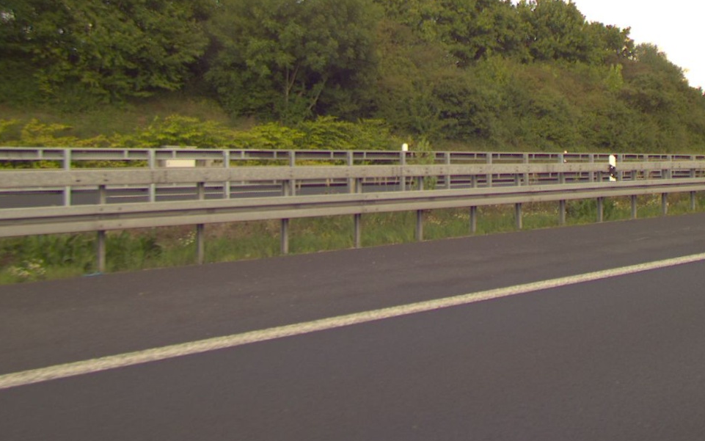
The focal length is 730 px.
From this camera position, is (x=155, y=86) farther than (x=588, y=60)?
No

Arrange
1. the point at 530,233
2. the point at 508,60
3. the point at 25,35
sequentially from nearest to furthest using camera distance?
the point at 530,233, the point at 25,35, the point at 508,60

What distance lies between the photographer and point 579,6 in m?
58.9

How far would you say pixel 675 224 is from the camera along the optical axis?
13.5 metres

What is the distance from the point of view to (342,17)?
33324 millimetres

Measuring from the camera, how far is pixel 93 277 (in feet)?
27.8

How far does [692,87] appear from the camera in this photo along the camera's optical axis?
2415 inches

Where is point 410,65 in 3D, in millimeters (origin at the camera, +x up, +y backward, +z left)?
(8827, -42539, -3490)

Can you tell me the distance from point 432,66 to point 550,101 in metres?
8.66

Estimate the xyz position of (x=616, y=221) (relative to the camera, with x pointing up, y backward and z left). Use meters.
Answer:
(-0.04, -13.86, -5.15)

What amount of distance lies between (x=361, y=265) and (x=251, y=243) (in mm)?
2594

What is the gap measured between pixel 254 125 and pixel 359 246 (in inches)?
1004

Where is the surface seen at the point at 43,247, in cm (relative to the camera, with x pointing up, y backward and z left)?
(-32, -1008, 402)

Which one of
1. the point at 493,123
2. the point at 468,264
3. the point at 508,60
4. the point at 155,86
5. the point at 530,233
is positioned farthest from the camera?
the point at 508,60

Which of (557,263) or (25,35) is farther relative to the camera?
(25,35)

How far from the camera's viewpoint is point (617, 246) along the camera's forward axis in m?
10.6

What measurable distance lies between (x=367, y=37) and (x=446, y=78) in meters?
8.16

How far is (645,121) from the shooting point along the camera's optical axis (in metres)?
51.2

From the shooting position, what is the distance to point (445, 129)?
134 ft

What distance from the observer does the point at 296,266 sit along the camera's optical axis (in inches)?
357

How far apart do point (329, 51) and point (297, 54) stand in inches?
75.7

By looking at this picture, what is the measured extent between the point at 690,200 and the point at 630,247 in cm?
1065
